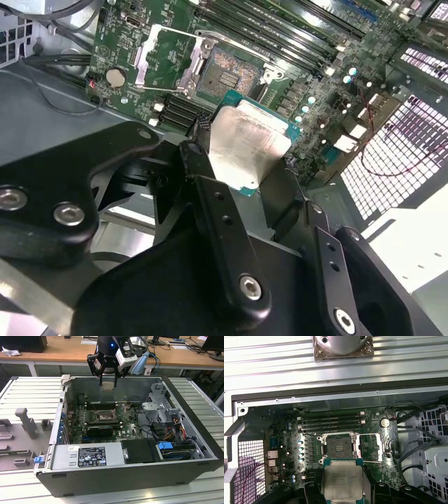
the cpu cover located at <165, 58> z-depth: 29.3 centimeters.
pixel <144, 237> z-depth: 40.3 centimeters.
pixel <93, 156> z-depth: 8.0 centimeters.
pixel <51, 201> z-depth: 6.1 centimeters.
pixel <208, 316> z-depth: 6.0 centimeters.
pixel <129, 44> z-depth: 28.5 centimeters.
